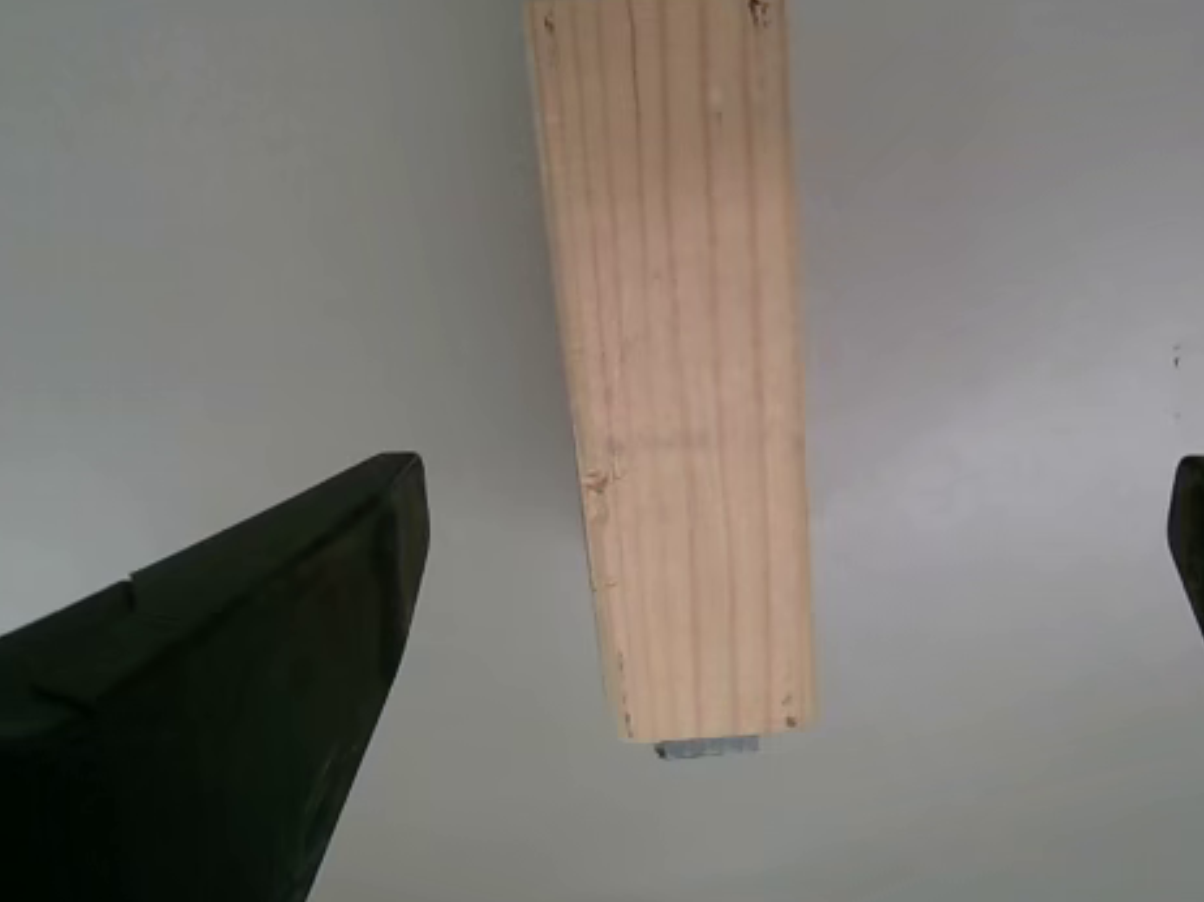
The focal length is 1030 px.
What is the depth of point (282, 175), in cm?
20.0
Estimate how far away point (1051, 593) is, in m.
0.241
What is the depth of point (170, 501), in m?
0.223
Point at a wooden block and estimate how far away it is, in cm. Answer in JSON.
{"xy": [660, 84], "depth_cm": 14.0}
